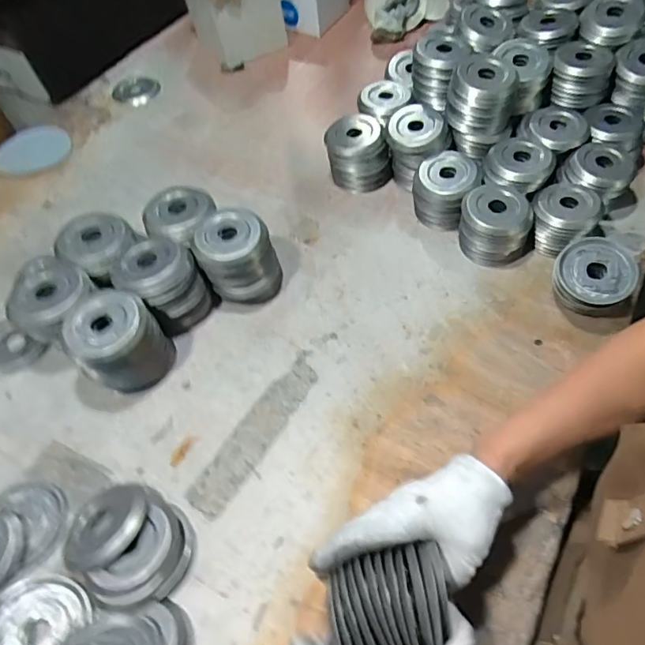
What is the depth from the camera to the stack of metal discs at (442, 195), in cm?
67.7
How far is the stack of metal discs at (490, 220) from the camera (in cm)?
64.2
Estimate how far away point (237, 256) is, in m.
0.571
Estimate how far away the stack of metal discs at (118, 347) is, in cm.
54.5
